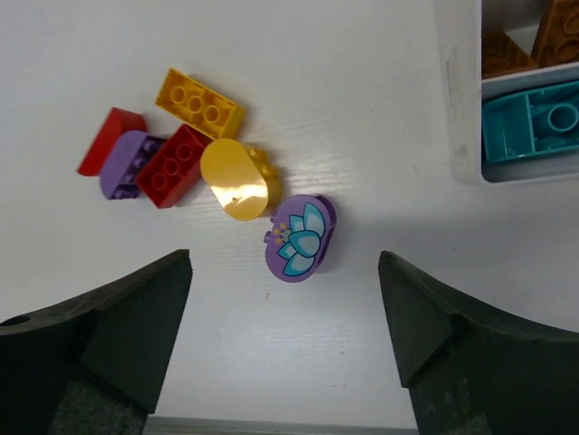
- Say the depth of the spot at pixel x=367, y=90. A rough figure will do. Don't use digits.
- Twenty-five centimetres
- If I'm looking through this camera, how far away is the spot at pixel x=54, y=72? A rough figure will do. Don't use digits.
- Thirty-two centimetres
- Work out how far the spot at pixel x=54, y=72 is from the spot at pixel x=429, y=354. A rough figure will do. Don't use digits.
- Thirty-eight centimetres
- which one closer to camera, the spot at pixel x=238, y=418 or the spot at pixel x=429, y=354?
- The spot at pixel x=429, y=354
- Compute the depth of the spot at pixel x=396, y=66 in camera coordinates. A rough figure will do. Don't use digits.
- Twenty-five centimetres
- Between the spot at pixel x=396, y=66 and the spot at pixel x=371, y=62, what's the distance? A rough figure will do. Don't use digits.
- Two centimetres
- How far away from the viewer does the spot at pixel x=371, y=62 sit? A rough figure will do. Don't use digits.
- Twenty-five centimetres
